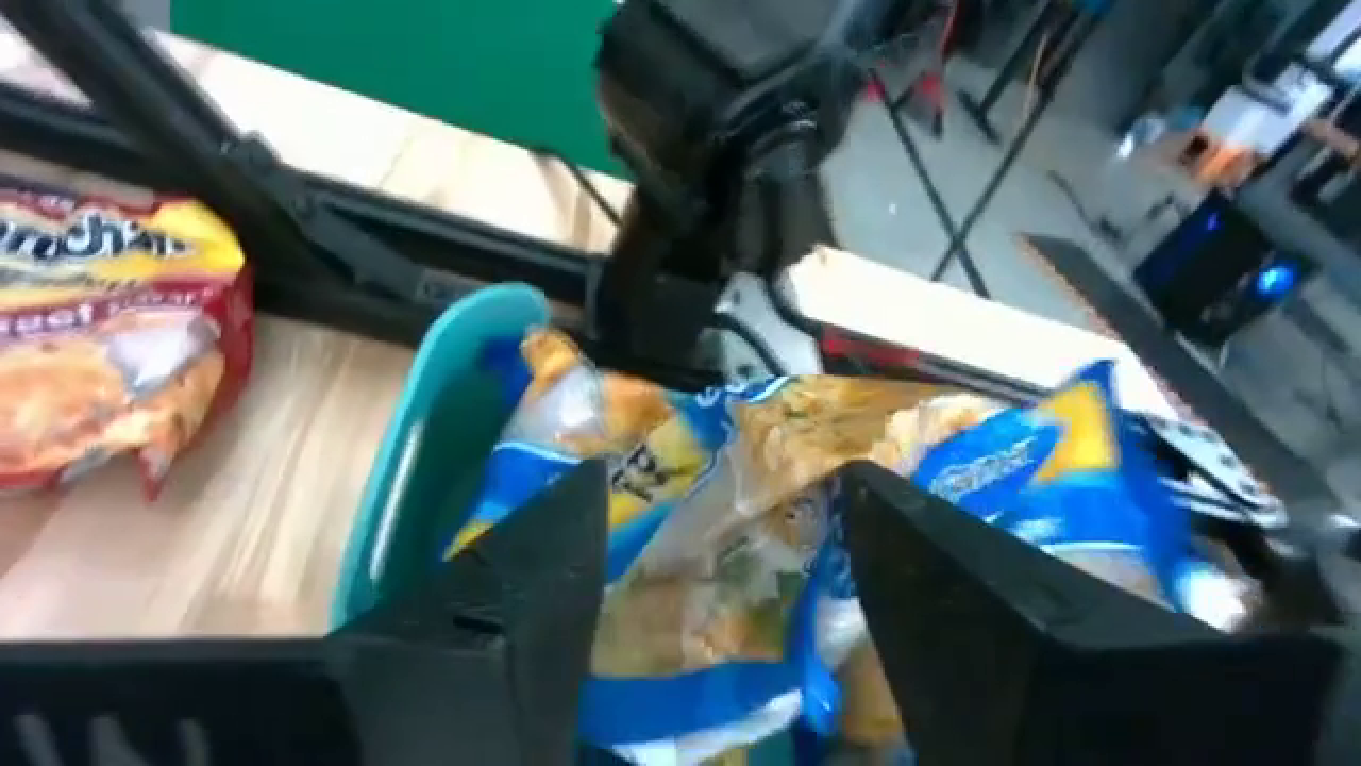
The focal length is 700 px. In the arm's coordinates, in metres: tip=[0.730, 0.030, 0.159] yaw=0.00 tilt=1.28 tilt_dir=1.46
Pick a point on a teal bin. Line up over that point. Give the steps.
Teal bin: pixel (415, 460)
Where the gripper would land: (684, 596)
Gap right in the image ≈ -0.055 m
Gap up in the image ≈ 0.032 m
Image right, in the arm's axes = (cos(yaw), sin(yaw)) = (cos(0.00), sin(0.00)) = (1.000, 0.000)
Image up, in the arm's axes = (-sin(yaw), cos(yaw)) = (0.000, 1.000)
Move = gap right × image right + gap up × image up = -0.055 × (1.000, 0.000) + 0.032 × (0.000, 1.000) = (-0.055, 0.032) m
Goal = tip + move = (0.730, 0.030) + (-0.055, 0.032) = (0.675, 0.062) m
Length of the move = √((-0.055)² + 0.032²) = 0.064 m
Lined up before the move (within 0.02 m)? 0.064 ≥ 0.02, so no
